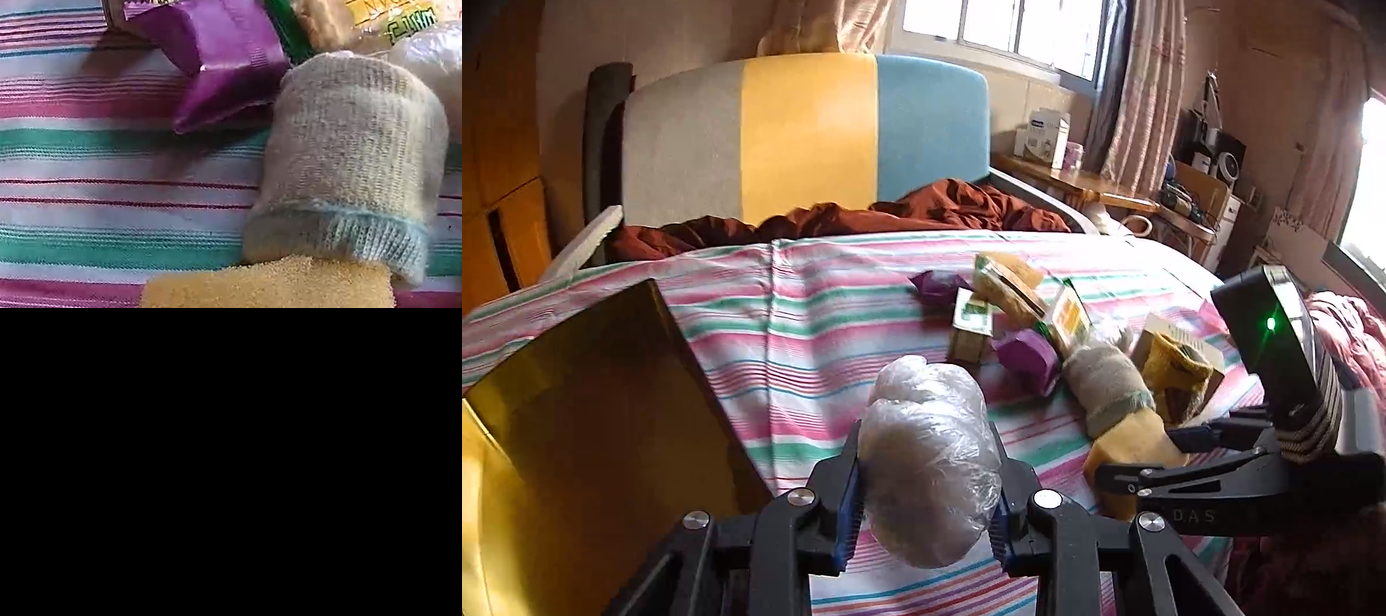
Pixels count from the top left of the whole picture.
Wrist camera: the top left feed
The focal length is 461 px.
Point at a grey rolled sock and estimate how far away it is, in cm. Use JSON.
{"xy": [346, 170], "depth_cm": 11.6}
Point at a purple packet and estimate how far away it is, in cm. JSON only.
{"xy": [219, 57], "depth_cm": 14.8}
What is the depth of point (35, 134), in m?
0.169
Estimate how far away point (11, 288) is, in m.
0.141
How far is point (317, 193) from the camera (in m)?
0.114
